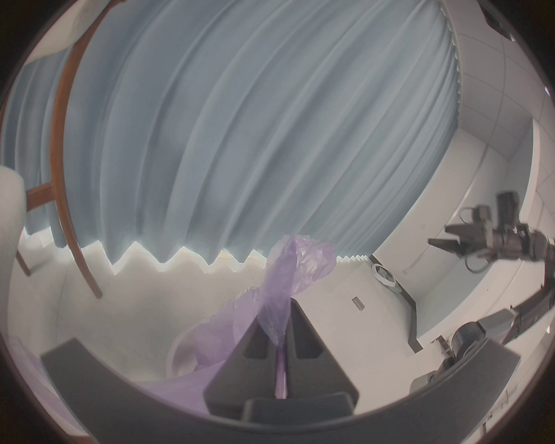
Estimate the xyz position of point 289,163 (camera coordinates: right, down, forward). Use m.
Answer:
(0.046, -0.216, 0.526)

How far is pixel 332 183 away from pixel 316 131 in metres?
0.258

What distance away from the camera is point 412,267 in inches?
65.06

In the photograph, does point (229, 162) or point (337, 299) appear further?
point (337, 299)

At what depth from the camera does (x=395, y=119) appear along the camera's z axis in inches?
23.27

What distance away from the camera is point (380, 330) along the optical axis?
0.839 m

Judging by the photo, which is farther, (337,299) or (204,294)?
(337,299)

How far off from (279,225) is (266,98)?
22.00 inches

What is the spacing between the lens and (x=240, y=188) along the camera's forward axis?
1.530ft

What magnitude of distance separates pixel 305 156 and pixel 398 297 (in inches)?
85.68

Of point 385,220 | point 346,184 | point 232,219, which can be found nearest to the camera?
point 232,219

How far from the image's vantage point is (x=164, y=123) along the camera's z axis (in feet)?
0.965

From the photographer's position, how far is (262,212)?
1.998 feet

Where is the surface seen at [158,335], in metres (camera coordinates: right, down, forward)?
(-0.357, 0.339, 0.310)

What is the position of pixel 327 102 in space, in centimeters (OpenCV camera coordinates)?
(17.7, -42.6, 42.5)

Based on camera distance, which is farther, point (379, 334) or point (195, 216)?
point (379, 334)

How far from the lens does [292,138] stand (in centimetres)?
49.6

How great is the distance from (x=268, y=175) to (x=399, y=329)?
167.6 cm

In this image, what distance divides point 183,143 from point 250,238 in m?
0.456

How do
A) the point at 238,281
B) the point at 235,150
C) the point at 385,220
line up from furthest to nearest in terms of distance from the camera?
the point at 385,220 → the point at 238,281 → the point at 235,150

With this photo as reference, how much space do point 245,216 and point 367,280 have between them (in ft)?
5.014

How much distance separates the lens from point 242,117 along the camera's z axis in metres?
0.391

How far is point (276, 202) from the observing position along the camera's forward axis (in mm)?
582
